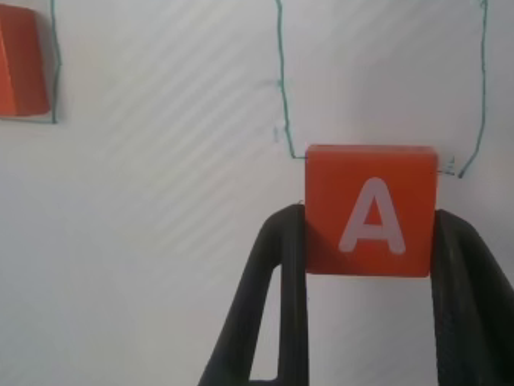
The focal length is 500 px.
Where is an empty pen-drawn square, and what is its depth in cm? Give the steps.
Position in the image: (377, 73)
Edges: (280, 79), (482, 82)
Apparent size = sqrt((482 - 280)**2 + (82 - 79)**2) = 202 px
Real size ~ 5.8 cm
Distance from the camera = focal length * real size / apparent size = 500 * 5.8 / 202 = 14.4 cm
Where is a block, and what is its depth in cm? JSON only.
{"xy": [369, 209], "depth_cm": 11.3}
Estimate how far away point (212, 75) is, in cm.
14.6
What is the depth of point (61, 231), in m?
0.167
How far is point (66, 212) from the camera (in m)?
0.164
